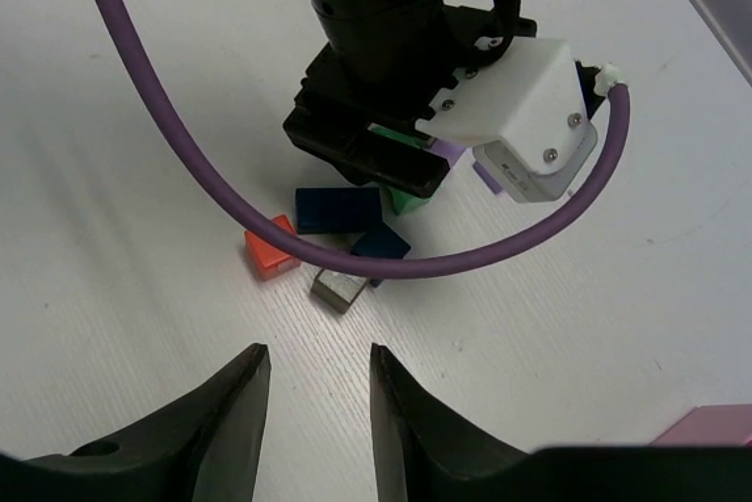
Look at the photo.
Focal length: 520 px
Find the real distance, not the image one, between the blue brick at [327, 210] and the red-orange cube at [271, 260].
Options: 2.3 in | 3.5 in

2.3 in

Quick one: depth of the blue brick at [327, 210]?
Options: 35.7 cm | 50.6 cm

35.7 cm

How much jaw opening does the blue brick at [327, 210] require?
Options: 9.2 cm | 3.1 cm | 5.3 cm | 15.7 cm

3.1 cm

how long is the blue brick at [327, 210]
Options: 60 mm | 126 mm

60 mm

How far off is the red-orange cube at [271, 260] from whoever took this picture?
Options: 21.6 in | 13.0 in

13.0 in

